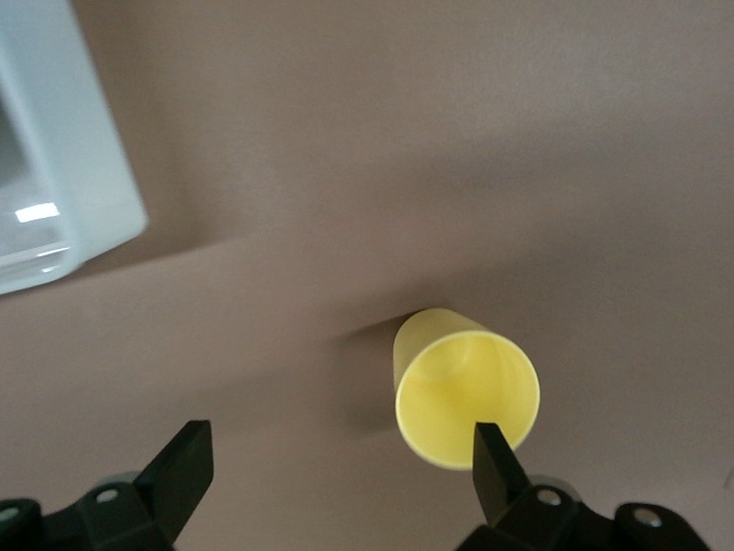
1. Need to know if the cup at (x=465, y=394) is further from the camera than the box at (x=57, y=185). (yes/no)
yes
